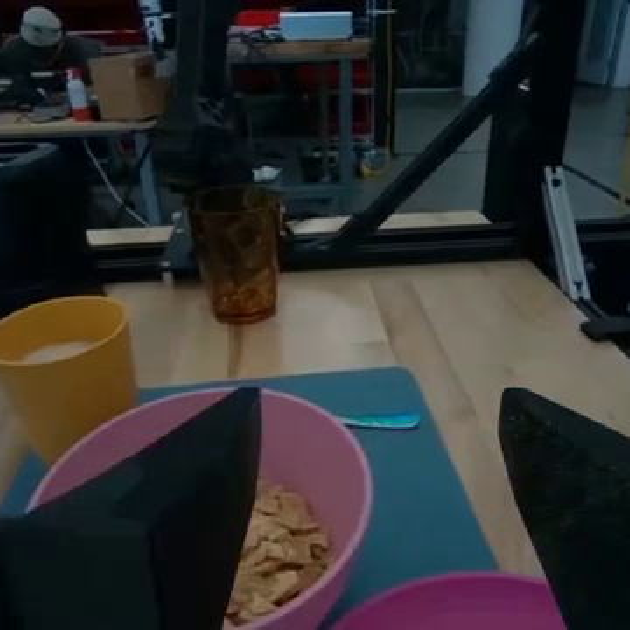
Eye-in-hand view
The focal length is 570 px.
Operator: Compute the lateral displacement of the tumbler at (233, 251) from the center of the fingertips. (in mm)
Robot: 108 millimeters left to line up with the tumbler at (233, 251).
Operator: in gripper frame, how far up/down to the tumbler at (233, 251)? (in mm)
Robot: The TCP, moving up or down in the gripper's own frame to center on the tumbler at (233, 251), needs to go 62 millimeters down.
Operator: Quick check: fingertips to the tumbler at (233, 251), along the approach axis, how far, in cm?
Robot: Roughly 41.1 centimeters.
